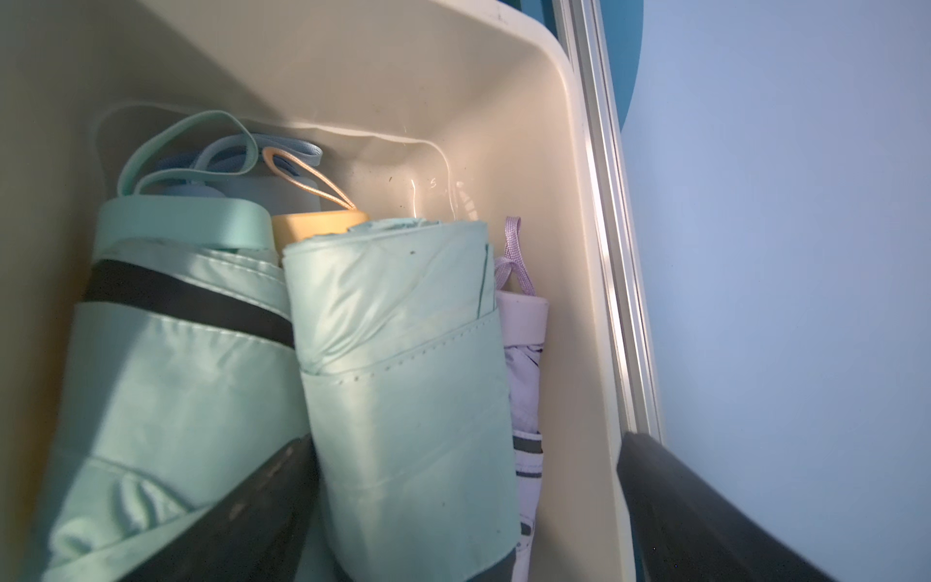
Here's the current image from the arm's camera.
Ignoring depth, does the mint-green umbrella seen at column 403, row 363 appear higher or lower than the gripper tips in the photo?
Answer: The mint-green umbrella seen at column 403, row 363 is higher in the photo.
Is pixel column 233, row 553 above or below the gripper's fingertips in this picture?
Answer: In the picture, pixel column 233, row 553 is below the gripper's fingertips.
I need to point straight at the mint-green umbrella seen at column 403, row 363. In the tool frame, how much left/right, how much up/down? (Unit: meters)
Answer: It's 0.017 m to the left and 0.030 m up.
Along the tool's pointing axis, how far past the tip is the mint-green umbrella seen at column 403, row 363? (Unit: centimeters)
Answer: 0.5 cm ahead.
